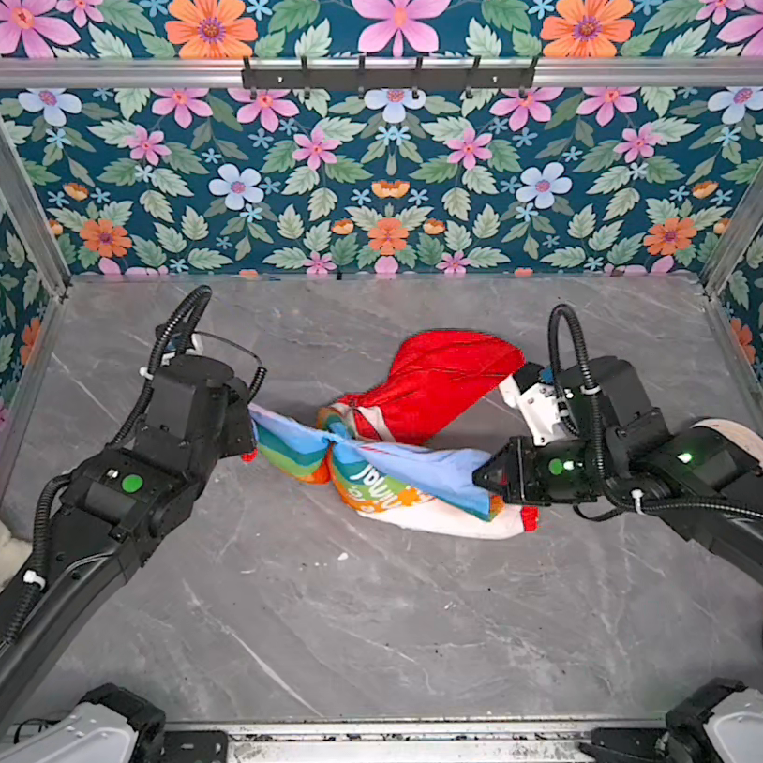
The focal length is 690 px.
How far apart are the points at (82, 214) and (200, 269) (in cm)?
21.8
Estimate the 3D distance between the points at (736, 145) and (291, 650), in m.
0.979
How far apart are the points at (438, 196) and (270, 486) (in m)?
0.538
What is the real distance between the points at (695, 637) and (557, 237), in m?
0.658
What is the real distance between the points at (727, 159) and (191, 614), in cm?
103.5
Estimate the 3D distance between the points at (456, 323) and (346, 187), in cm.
29.3
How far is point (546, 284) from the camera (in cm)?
122.8
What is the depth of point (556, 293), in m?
1.211
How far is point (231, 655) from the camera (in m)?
0.834
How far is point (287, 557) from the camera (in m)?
0.912
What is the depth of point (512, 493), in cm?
66.8
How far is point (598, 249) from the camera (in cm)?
122.5
